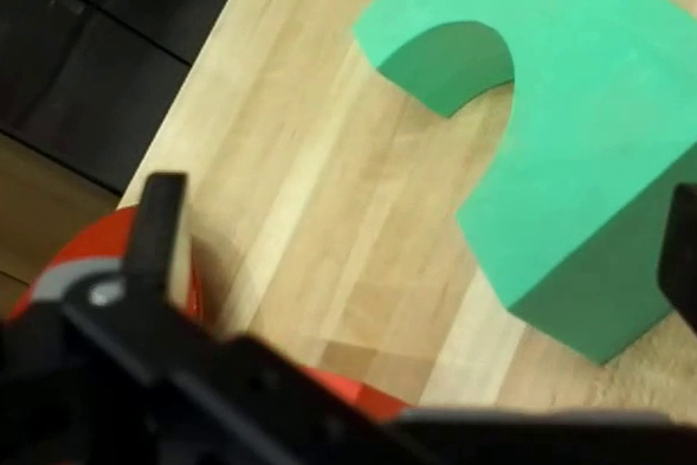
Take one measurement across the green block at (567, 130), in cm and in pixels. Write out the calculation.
Physical size ~ 7.6 cm
Opposite edges: (467, 245), (678, 5)
Size in pixels = sqrt((678 - 467)**2 + (245 - 5)**2) = 320 px
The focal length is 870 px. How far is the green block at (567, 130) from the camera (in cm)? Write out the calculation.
Depth = focal length * physical size / size in pixels = 870 * 7.6 / 320 = 20.7 cm
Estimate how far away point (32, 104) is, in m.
2.006
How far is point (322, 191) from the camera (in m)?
0.358
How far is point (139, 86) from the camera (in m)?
2.109
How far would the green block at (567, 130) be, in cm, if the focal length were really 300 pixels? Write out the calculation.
Depth = focal length * physical size / size in pixels = 300 * 7.6 / 320 = 7.1 cm
